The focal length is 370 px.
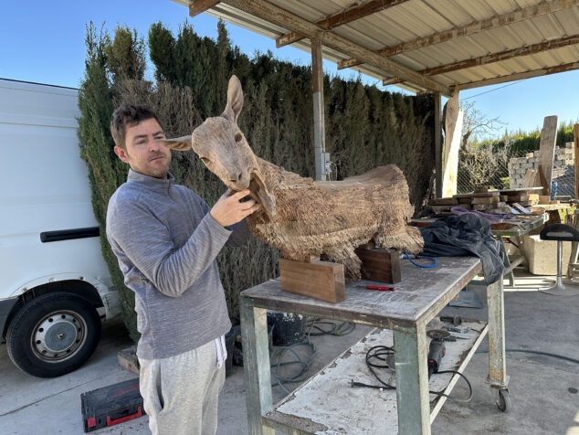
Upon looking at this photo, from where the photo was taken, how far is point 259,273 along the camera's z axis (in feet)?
13.0

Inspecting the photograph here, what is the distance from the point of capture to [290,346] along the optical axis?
3.23 metres

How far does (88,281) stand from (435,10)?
4.55 meters

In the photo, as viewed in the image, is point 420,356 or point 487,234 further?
point 487,234

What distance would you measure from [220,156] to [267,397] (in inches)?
44.1

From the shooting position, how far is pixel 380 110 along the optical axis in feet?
20.0

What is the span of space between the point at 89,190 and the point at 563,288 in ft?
17.9

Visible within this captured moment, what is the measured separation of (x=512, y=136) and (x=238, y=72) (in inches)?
533

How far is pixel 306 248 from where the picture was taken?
150 centimetres

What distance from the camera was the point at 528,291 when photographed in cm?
470

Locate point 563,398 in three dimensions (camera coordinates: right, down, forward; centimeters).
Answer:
(181, 120, 247)

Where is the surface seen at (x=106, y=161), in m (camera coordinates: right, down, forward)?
(-1.47, -0.45, 3.01)

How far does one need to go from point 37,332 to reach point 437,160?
7015 millimetres

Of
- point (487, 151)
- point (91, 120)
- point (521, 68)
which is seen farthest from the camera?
point (487, 151)

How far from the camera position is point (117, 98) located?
308 cm

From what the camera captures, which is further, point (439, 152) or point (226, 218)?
point (439, 152)

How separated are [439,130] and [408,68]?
1750 mm

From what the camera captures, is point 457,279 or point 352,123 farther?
point 352,123

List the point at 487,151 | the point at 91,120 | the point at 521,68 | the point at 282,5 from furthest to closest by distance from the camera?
the point at 487,151, the point at 521,68, the point at 282,5, the point at 91,120

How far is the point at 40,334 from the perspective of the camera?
298 cm

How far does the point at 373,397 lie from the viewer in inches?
71.7

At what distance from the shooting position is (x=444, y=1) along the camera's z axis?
4035mm

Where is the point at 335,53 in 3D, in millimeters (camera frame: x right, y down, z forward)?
(665, -2364, 5398)
